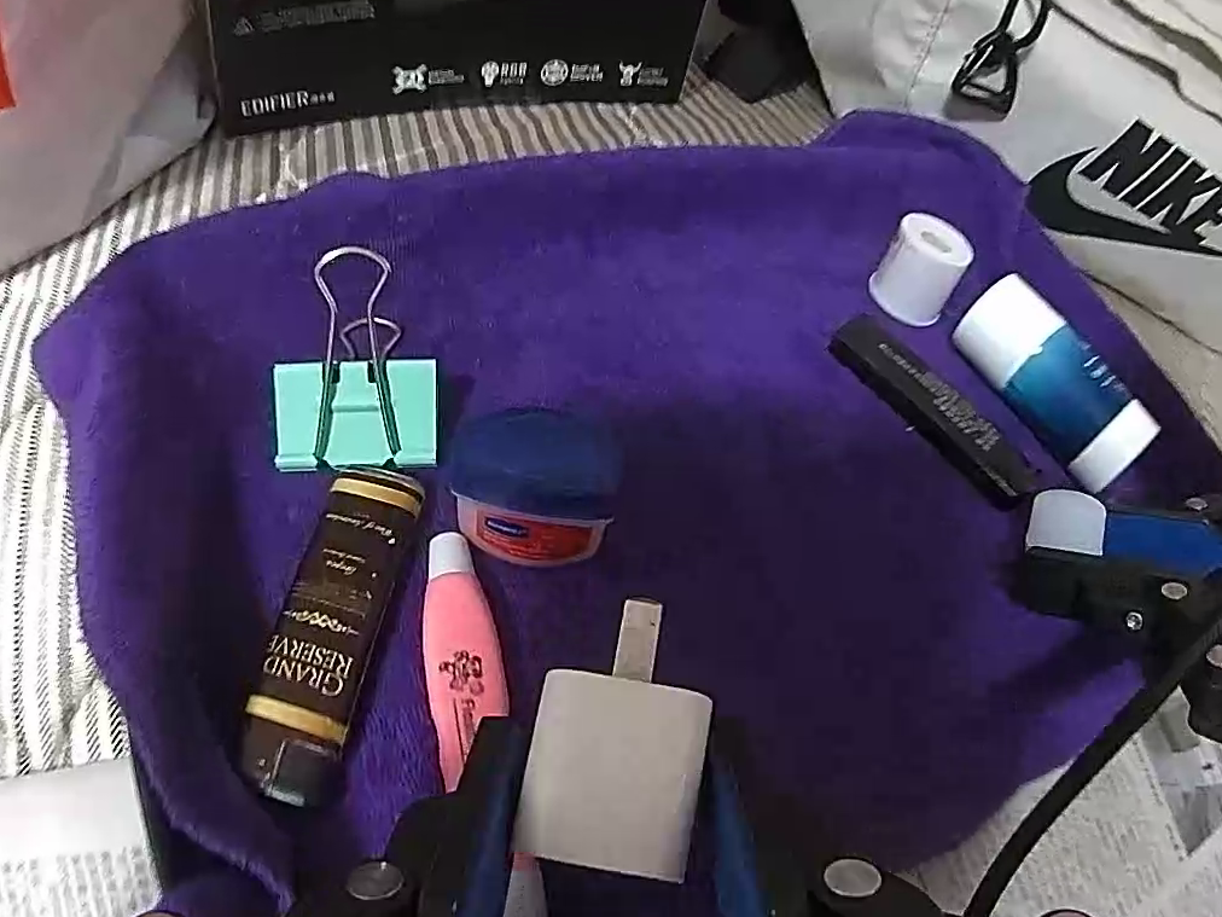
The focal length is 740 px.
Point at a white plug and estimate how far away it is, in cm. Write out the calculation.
Pixel: (617, 755)
Opposite edges: (537, 719), (705, 750)
Span in pixels = √((705 − 537)² + (750 − 719)²) = 171 px
Physical span ≈ 2.4 cm
Depth = focal length × physical span ÷ span in pixels = 740 × 2.4 ÷ 171 = 10.4 cm
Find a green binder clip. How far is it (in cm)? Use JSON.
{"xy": [349, 412], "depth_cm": 17.2}
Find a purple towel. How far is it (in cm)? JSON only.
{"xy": [825, 564], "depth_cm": 18.8}
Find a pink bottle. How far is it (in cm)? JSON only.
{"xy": [455, 630], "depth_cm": 15.1}
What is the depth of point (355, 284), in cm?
19.6
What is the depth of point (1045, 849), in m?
0.163
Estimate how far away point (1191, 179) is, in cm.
23.5
